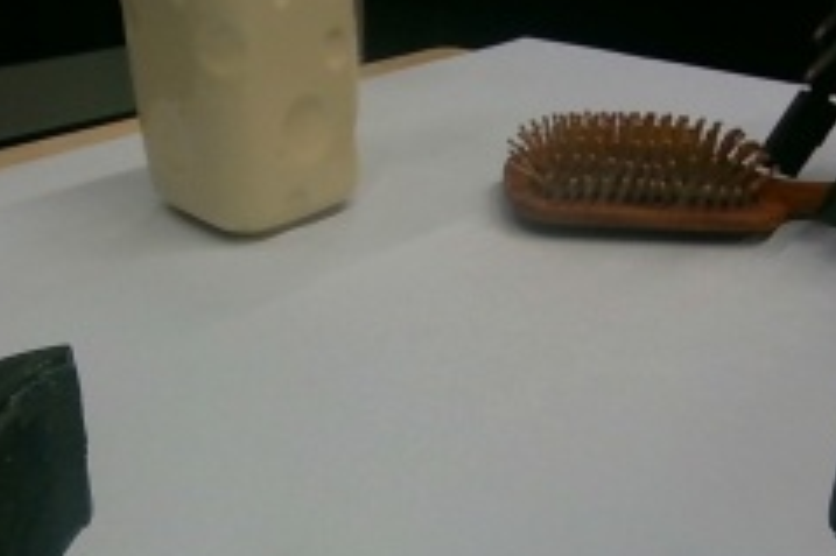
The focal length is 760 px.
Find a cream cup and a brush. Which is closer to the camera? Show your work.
Cream cup: at (243, 89), depth ≈ 30.7 cm
Brush: at (645, 169), depth ≈ 34.4 cm
Depths: 30.7 < 34.4
Closer: cream cup
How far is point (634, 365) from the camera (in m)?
0.266
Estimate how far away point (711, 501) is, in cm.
20.9
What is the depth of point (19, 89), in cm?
162.6
